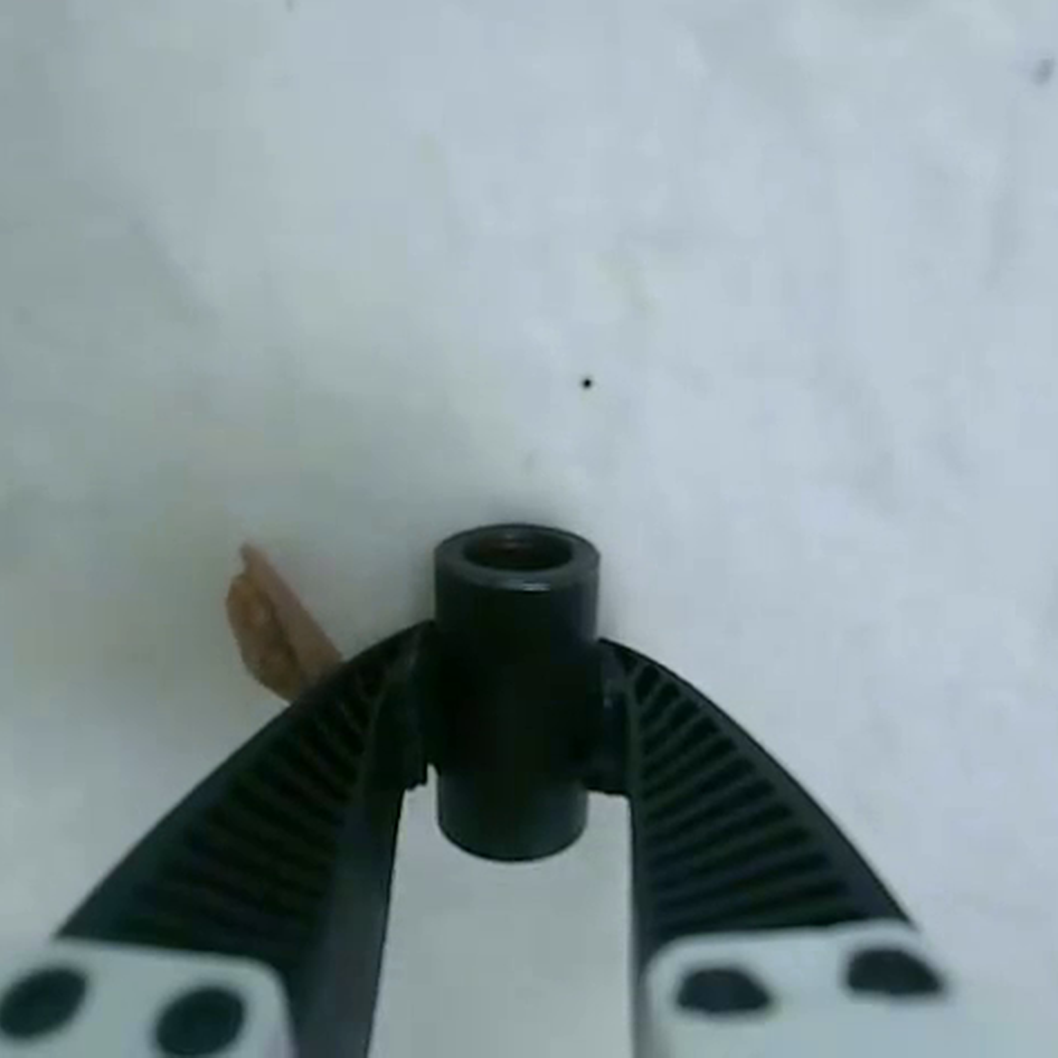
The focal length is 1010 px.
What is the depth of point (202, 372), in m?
0.108
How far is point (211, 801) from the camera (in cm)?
9.6
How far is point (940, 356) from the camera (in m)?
0.105
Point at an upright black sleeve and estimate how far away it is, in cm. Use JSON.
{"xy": [515, 654], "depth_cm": 10.6}
